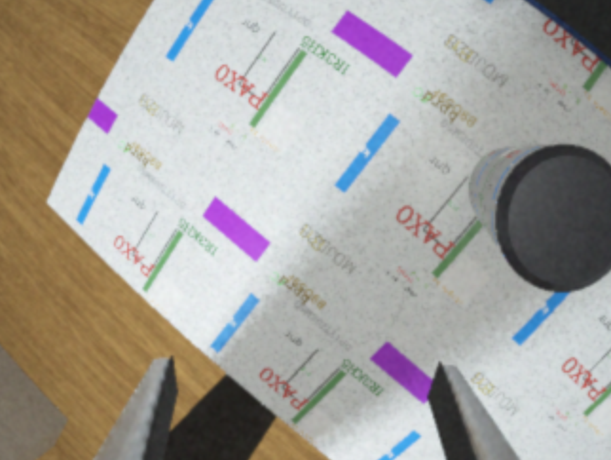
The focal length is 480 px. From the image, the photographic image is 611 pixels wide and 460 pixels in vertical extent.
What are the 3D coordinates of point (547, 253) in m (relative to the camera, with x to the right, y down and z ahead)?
(0.085, 0.007, 0.152)

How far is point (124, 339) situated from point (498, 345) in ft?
4.271

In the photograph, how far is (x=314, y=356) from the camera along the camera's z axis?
32.7cm

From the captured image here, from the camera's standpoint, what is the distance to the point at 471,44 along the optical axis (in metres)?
0.267

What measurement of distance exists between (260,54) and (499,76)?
154mm

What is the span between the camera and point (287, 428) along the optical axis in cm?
126.6

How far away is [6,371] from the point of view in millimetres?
1479

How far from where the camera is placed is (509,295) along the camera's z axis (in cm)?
28.5

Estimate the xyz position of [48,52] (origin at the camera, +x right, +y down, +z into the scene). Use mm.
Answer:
(-797, -574, 1279)

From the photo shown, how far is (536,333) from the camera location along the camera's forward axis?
0.284 meters

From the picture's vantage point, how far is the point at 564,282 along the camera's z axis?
151 mm

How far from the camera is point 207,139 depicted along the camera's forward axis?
32.2 cm
